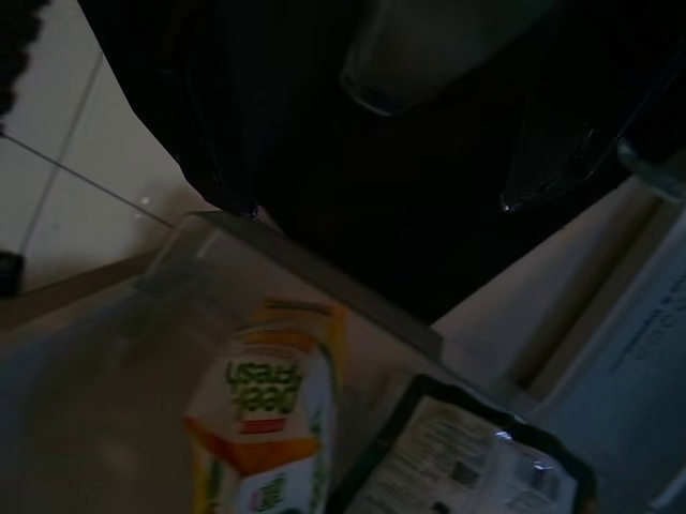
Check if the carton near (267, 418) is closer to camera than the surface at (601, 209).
Yes
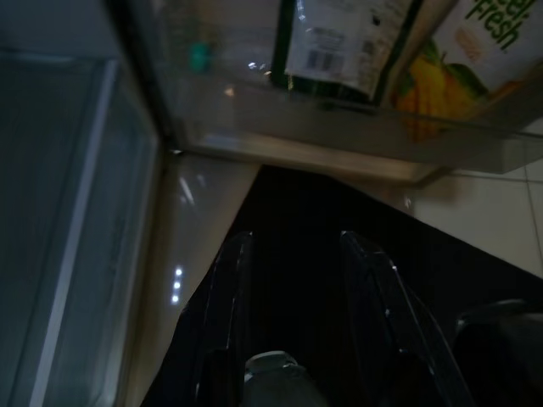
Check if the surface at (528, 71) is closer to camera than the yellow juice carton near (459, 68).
Yes
